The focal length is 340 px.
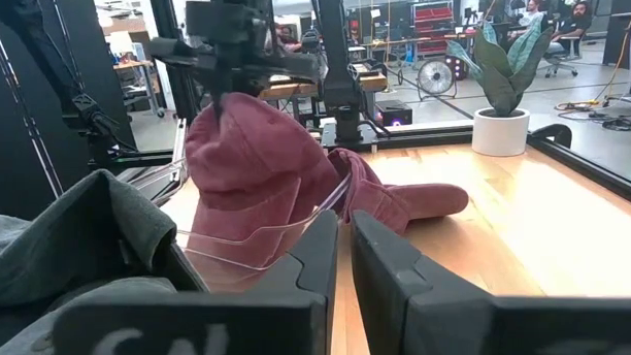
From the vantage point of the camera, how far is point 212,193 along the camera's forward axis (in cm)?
34.6

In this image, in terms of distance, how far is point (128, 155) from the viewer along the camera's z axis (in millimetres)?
926

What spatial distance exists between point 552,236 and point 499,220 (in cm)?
6.1

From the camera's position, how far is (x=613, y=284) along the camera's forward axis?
1.073ft

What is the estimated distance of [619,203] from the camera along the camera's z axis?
1.493 ft

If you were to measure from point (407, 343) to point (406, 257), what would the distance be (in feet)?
0.061

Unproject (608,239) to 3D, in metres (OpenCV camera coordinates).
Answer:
(0.340, 0.072, 0.390)

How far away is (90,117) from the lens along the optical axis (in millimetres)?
819

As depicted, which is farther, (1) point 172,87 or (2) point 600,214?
(1) point 172,87

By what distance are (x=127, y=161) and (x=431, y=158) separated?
2.553 ft

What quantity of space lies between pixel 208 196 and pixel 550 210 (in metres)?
0.449

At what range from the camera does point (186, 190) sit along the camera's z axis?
685mm

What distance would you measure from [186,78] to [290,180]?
530 mm

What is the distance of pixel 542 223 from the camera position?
435mm

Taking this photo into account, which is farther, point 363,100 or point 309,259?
point 363,100

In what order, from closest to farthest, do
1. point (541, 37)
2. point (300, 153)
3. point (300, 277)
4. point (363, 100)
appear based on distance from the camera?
point (300, 277) < point (300, 153) < point (541, 37) < point (363, 100)

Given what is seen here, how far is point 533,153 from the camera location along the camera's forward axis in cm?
65.5

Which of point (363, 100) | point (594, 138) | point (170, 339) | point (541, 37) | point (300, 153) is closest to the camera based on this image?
point (170, 339)

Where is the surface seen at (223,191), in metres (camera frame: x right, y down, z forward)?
(-0.095, 0.014, 0.342)

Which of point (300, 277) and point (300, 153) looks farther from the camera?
point (300, 153)

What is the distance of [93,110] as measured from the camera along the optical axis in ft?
2.713

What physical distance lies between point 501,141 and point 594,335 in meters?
0.700

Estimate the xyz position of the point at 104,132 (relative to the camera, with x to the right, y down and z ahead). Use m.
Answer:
(-0.552, -0.117, 0.860)
